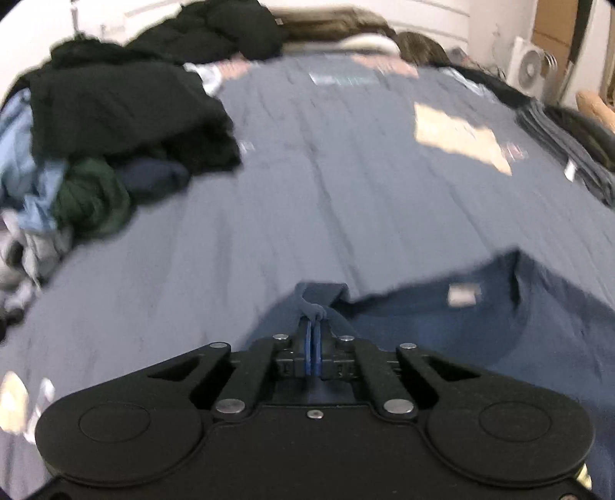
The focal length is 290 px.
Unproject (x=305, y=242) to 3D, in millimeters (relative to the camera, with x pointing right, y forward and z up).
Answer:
(-9, 267, 10)

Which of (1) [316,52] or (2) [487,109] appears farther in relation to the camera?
(1) [316,52]

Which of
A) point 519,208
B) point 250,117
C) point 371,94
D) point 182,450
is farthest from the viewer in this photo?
point 371,94

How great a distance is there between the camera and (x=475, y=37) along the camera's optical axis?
1.108m

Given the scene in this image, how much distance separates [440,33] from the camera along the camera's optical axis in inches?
41.96

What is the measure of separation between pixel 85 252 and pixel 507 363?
427 millimetres

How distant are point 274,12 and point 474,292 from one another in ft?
3.439

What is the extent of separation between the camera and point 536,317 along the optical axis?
197mm

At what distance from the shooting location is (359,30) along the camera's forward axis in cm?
86.9

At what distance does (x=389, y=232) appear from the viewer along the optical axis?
281 mm

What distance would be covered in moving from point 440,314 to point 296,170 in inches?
9.38

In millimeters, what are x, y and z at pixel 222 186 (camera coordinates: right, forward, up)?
(-110, 322, 79)

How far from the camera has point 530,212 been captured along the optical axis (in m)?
0.325

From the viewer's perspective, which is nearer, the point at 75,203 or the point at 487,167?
the point at 75,203

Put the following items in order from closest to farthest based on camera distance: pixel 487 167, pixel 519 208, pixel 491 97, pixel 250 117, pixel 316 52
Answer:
pixel 519 208 → pixel 487 167 → pixel 250 117 → pixel 491 97 → pixel 316 52

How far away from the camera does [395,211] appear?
0.303 meters

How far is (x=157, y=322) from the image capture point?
0.205 m

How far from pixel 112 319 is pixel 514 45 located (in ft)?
5.961

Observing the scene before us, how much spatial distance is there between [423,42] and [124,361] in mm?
1337

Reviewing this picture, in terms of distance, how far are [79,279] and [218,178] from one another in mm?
207

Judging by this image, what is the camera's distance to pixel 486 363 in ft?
0.574

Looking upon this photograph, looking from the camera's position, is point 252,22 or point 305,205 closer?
point 305,205

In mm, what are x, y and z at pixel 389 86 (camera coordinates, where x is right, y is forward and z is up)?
(189, 623, 421)
